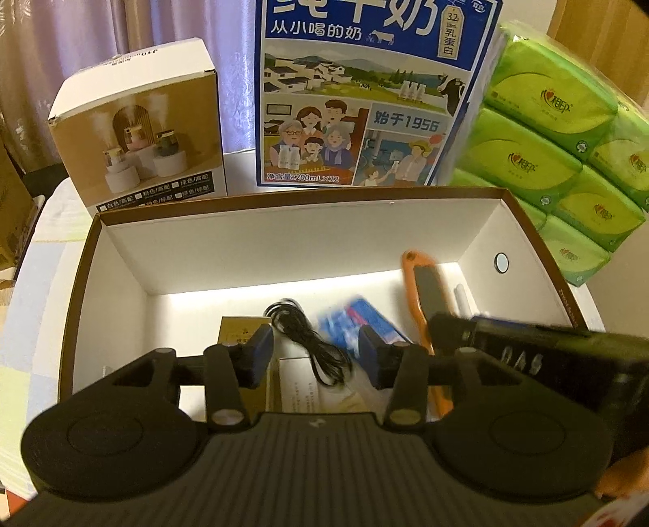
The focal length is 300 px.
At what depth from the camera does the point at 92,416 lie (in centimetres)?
4.8

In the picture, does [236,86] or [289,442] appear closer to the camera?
[289,442]

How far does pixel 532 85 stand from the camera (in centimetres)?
18.6

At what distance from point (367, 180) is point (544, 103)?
0.23 metres

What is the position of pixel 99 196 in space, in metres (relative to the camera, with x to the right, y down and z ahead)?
(-0.179, -0.051, 0.198)

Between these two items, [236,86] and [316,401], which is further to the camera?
[236,86]

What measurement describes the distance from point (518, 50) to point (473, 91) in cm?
8.5

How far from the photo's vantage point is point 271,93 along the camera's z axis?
0.857 feet

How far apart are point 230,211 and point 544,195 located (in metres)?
0.32

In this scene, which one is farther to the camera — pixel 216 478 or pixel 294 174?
pixel 294 174

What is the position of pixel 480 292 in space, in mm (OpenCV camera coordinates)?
(172, 37, 287)

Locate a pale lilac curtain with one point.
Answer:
(61, 53)

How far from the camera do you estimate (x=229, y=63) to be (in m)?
0.93

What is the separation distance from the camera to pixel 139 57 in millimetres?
180

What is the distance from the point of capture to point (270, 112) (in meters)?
0.28

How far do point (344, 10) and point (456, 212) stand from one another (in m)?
0.20

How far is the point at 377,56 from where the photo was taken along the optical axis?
0.762 ft

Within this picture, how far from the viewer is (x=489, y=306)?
0.27m
